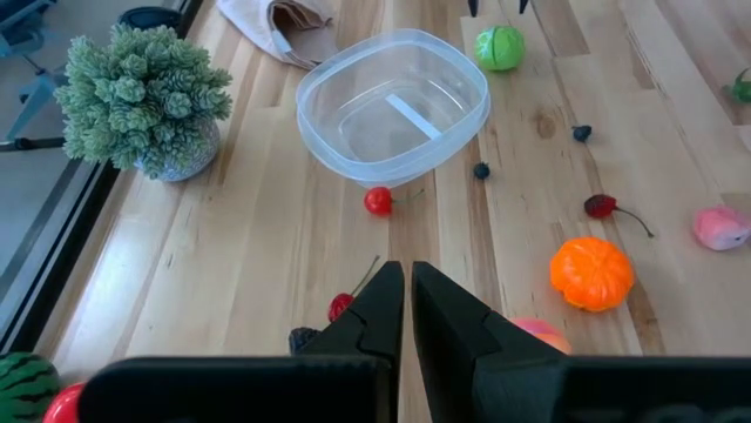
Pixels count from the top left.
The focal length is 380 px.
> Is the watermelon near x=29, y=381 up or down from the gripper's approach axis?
down
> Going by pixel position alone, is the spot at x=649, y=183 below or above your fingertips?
above
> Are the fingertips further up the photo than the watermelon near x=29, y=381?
yes
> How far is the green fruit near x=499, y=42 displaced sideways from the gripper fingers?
4.6 inches to the right
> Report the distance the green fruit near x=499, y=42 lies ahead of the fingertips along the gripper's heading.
13.4 inches
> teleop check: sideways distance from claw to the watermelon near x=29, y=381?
11.5 inches to the left
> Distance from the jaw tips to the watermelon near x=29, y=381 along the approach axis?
5.6 inches
